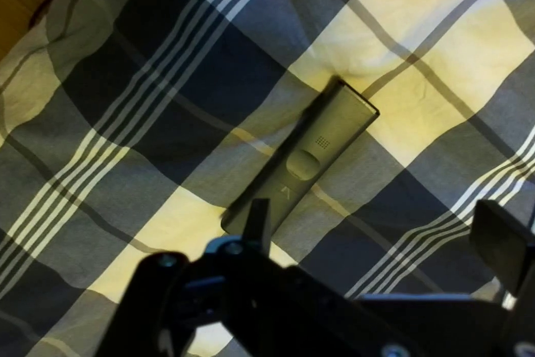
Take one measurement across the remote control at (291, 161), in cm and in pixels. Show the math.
True span ≈ 4.6 cm
Edges: (277, 149), (314, 182)
Span in the image = √((314 − 277)² + (182 − 149)²) = 50 px
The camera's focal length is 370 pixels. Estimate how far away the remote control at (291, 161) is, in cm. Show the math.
Distance from the camera = focal length × true span ÷ span in the image = 370 × 4.6 ÷ 50 = 34.0 cm
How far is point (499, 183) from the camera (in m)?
0.36
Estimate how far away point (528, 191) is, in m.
0.36
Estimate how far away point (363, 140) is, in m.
0.35
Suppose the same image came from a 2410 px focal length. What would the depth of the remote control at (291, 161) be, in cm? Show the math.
Distance from the camera = focal length × true span ÷ span in the image = 2410 × 4.6 ÷ 50 = 221.7 cm
